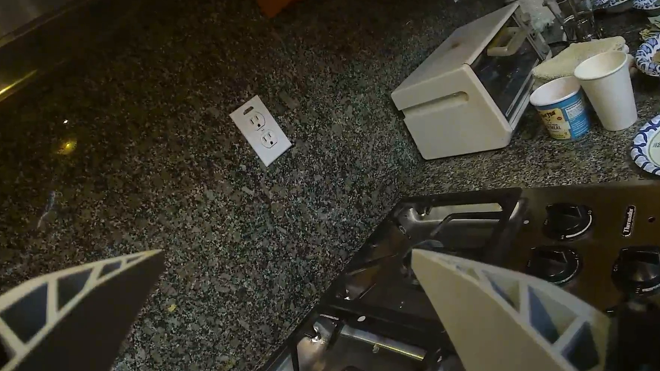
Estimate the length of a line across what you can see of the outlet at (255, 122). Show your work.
Real span ≈ 11.2 cm
Opposite edges: (242, 104), (279, 155)
Span in pixels = √((279 − 242)² + (155 − 104)²) = 63 px
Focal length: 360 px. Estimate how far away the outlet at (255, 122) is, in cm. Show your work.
Depth = focal length × real span ÷ span in pixels = 360 × 11.2 ÷ 63 = 64.0 cm
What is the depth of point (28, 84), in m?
0.472
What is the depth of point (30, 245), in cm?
45.3
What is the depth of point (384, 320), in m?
0.467
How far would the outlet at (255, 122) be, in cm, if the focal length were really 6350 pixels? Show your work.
Depth = focal length × real span ÷ span in pixels = 6350 × 11.2 ÷ 63 = 1128.9 cm
